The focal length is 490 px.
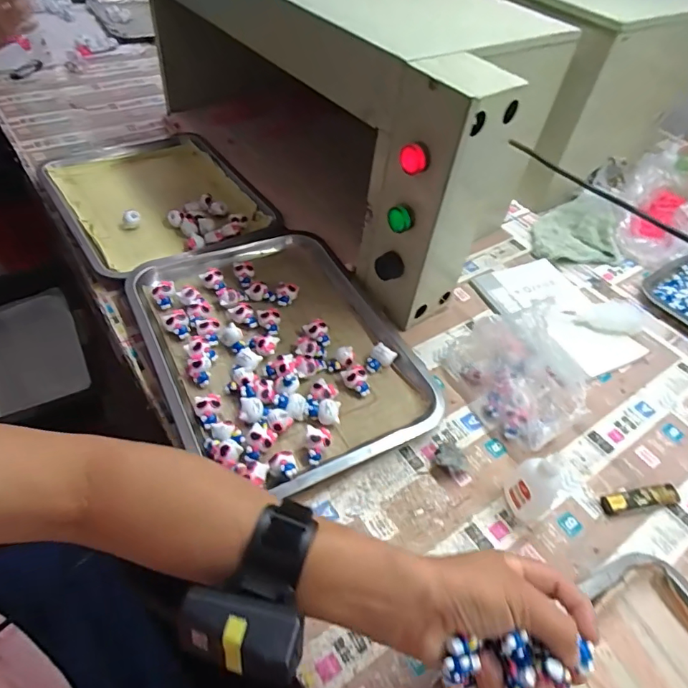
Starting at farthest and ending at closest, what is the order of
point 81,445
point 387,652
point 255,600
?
point 387,652
point 81,445
point 255,600

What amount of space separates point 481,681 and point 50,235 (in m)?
1.267

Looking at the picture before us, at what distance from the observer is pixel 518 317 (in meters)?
0.510

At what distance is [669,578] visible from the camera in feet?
1.369

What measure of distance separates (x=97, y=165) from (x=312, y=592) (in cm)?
76.1

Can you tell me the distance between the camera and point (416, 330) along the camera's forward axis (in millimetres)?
619

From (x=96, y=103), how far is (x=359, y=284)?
29.26 inches

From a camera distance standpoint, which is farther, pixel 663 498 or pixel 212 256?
pixel 212 256

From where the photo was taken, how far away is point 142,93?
102.8 cm

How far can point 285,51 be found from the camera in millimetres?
772

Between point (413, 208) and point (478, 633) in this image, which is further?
point (413, 208)

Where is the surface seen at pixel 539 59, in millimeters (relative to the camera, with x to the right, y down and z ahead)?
(225, -328, 566)

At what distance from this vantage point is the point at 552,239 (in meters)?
0.751

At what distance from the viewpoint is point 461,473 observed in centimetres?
47.8

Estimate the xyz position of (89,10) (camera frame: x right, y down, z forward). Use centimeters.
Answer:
(-71.5, -93.9, 138.2)

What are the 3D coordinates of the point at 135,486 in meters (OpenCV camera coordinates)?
(-0.125, 0.086, 0.296)

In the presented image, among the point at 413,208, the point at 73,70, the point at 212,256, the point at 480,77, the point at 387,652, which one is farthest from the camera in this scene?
the point at 73,70

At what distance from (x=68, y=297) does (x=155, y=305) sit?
0.396 metres

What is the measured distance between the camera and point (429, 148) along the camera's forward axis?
0.468 m

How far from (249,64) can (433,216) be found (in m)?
0.487

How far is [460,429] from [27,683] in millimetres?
429

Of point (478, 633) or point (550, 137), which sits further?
point (550, 137)

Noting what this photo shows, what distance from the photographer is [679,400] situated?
22.59 inches
